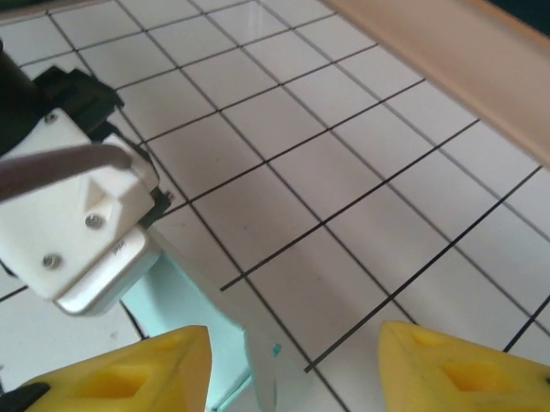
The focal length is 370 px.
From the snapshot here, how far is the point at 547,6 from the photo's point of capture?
1.381ft

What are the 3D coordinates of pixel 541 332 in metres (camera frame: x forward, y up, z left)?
(0.346, -0.120, -0.254)

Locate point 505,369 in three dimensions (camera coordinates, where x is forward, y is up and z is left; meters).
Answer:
(0.065, -0.029, -0.041)

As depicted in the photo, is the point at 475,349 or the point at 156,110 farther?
the point at 156,110

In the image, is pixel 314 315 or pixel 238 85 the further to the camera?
pixel 238 85

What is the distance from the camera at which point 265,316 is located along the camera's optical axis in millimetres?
332

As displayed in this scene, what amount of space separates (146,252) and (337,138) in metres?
0.357

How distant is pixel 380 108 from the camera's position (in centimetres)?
50.4

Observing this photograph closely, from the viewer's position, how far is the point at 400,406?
0.252 feet

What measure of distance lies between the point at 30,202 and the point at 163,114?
1.122 feet

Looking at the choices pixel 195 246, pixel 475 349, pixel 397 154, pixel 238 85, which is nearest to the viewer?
pixel 475 349

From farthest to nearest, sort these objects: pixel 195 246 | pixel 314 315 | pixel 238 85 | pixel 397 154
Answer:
pixel 238 85 → pixel 397 154 → pixel 195 246 → pixel 314 315

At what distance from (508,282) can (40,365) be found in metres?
0.432

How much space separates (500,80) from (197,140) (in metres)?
0.414

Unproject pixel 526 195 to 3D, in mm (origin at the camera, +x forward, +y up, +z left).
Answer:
(441, 13, -306)

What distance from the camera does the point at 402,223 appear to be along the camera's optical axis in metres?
0.402

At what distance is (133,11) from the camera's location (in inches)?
22.57

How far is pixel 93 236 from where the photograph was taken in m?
0.139

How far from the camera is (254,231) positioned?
37.9 centimetres

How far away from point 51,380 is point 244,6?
0.655 meters

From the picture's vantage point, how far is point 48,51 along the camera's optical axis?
1.651 ft

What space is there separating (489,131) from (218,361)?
0.488 metres
